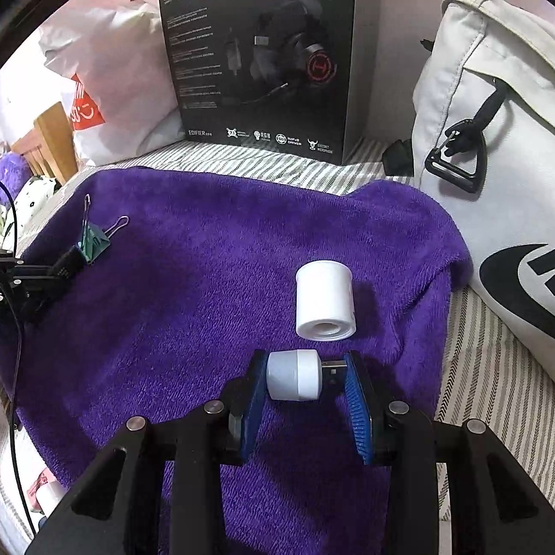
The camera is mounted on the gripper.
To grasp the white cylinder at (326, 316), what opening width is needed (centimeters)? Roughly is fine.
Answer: ~3cm
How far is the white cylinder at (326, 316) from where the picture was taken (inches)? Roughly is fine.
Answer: ~4in
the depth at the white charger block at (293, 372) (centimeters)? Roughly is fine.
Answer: ~10cm
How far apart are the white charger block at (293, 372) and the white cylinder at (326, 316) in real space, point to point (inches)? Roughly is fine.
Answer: ~1in
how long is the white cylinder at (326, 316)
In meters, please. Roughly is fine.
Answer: ~0.04m
